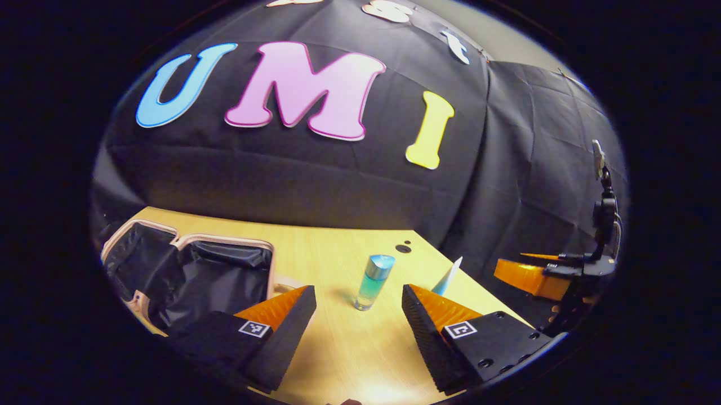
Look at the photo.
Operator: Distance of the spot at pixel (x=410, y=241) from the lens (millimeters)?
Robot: 620
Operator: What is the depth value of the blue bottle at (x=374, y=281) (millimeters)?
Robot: 250
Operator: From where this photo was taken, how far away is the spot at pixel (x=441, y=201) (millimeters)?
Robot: 666
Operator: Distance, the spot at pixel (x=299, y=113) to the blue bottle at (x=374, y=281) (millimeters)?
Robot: 429
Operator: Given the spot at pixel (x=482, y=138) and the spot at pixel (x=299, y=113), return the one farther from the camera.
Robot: spot at pixel (x=482, y=138)
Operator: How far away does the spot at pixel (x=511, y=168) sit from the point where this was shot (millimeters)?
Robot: 564
